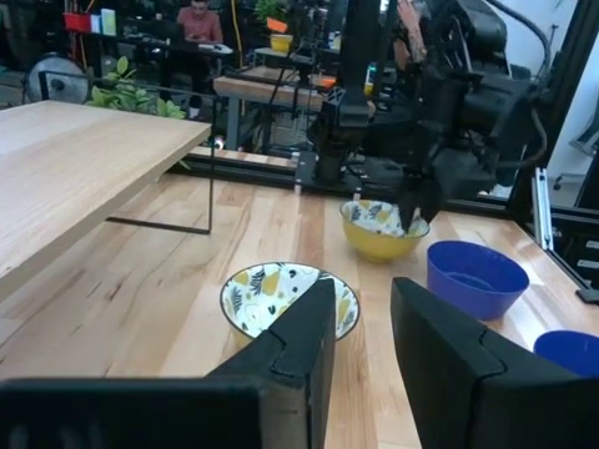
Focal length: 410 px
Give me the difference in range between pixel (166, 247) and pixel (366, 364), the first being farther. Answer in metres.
0.154 m.
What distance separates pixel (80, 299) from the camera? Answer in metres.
0.416 m.
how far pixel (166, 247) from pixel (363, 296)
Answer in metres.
0.256 m.
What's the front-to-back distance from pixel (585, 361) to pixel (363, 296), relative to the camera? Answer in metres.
0.107 m.
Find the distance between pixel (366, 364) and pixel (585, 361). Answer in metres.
0.215 m.
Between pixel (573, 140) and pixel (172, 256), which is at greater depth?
Pixel (573, 140).
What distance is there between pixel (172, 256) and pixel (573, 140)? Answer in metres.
4.206 m.
